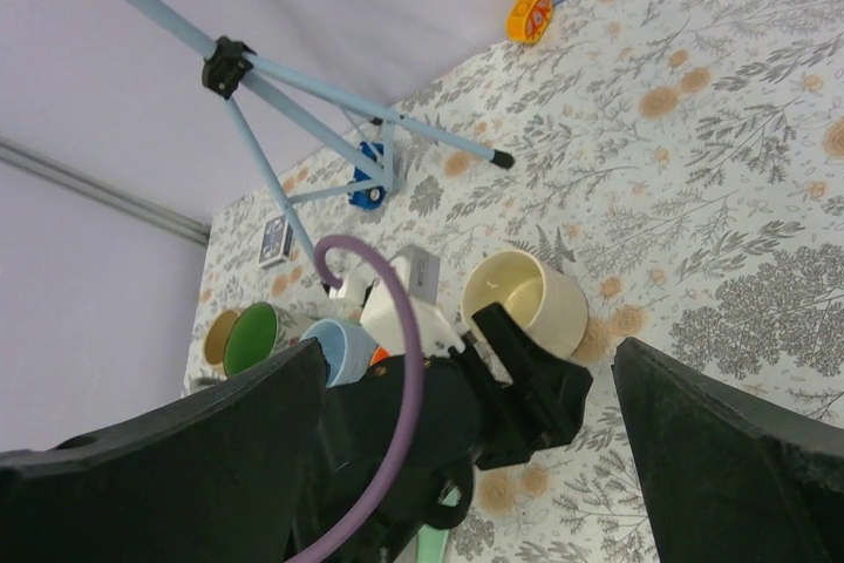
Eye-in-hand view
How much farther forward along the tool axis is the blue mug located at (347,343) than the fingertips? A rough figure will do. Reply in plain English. Counting only the direction the gripper points, the blue mug located at (347,343) is ahead of the jaw tips by 22 centimetres.
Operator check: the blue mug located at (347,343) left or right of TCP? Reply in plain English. To line up with the blue mug located at (347,343), the gripper must shift left.
